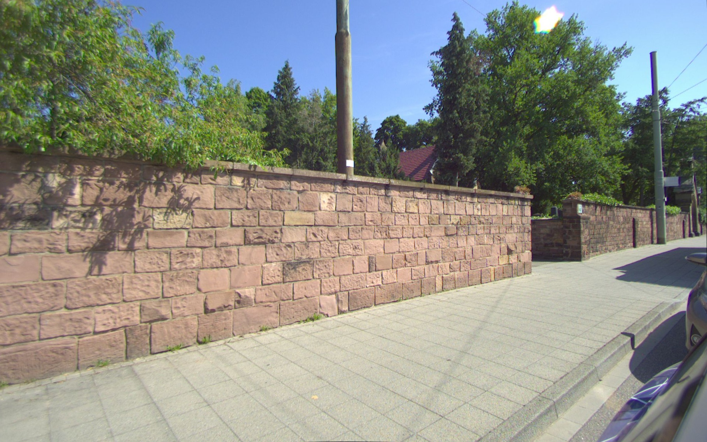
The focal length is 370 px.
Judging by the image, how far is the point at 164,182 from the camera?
12.2 ft

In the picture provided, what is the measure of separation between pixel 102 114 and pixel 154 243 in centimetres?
123

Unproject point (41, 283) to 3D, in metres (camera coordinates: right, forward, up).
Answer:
(-2.60, 3.10, -0.54)

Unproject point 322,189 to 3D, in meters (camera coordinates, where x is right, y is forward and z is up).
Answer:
(-0.37, 5.07, 0.37)

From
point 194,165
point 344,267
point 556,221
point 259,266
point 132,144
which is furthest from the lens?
point 556,221

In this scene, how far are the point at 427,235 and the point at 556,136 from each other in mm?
33262

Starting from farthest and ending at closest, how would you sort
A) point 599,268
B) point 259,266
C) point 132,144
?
point 599,268, point 259,266, point 132,144

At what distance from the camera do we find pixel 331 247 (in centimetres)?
516

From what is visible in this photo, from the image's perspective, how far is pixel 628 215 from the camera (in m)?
16.6

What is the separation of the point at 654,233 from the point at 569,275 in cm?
1558

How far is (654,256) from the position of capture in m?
13.1

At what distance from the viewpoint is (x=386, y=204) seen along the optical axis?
19.3 feet

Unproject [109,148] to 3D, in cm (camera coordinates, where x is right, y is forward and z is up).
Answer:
(-223, 340, 61)

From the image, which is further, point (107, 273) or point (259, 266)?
point (259, 266)

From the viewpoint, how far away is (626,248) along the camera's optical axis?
1626 centimetres

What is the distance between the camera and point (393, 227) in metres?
5.98

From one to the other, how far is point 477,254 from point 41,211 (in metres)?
6.98

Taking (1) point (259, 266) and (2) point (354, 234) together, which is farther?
(2) point (354, 234)

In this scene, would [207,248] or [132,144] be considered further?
[207,248]

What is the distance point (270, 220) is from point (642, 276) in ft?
31.5

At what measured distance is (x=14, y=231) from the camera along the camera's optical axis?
301 cm

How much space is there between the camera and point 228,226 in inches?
165

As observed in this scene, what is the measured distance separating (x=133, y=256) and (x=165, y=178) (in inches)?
31.6
